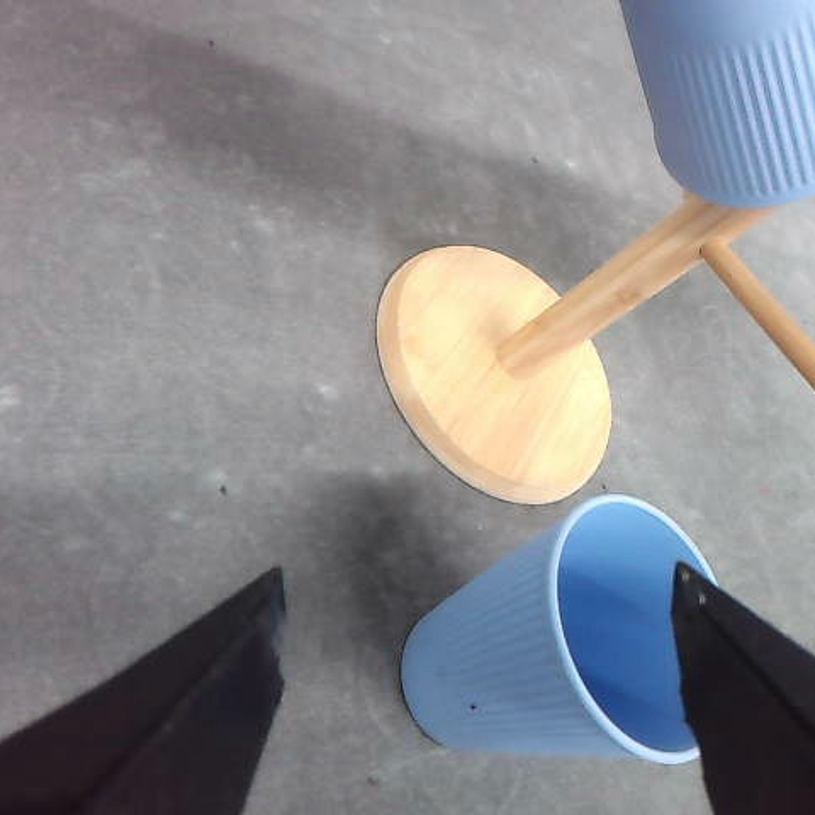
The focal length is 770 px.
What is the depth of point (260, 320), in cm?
34.5
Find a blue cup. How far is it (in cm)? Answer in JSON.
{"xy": [549, 657], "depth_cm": 22.8}
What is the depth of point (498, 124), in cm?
53.4
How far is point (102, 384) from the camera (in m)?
0.290
